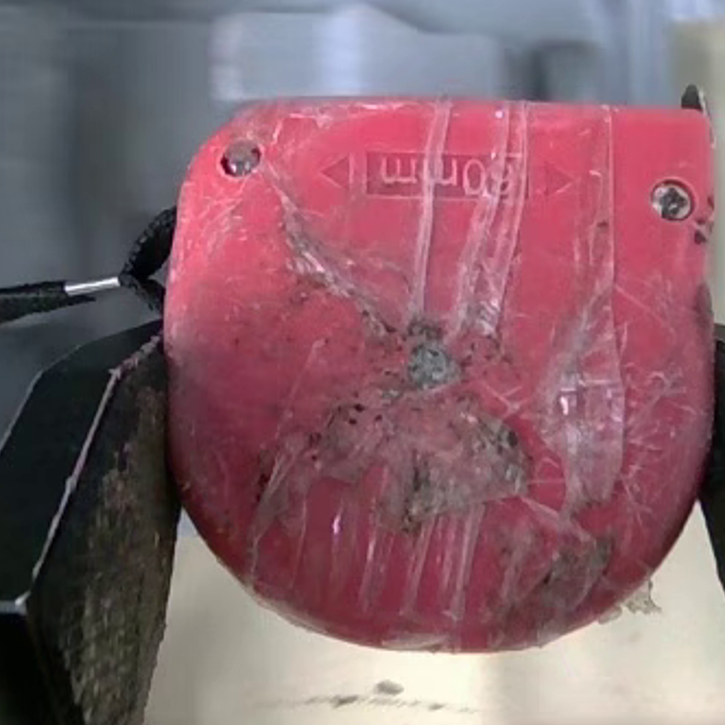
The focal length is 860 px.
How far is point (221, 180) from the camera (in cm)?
8.9
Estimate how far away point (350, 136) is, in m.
0.088
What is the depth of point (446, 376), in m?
0.083
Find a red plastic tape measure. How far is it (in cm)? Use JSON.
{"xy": [437, 324], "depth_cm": 8.4}
